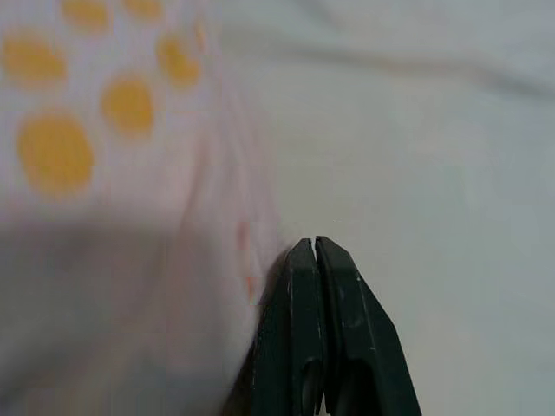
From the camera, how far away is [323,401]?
0.079m

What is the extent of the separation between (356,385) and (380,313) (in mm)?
16

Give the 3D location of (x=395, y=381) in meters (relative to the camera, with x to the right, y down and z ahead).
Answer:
(0.021, 0.031, 0.062)

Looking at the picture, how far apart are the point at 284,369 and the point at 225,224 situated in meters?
0.035

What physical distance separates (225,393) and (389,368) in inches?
1.27

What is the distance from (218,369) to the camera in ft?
0.235

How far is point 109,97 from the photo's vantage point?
0.076 m

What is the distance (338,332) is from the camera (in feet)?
0.227

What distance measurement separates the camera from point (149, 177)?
0.249 ft

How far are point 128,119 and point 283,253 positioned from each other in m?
0.050

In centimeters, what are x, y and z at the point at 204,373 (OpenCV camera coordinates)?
(-1.5, 3.3, 7.0)

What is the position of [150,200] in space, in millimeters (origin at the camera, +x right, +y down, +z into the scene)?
(-27, -1, 75)

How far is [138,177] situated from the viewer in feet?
0.245

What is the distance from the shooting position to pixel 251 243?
8.7 cm

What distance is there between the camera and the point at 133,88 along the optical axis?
0.261 feet

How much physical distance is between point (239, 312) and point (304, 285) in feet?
0.051

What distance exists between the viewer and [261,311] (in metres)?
0.080
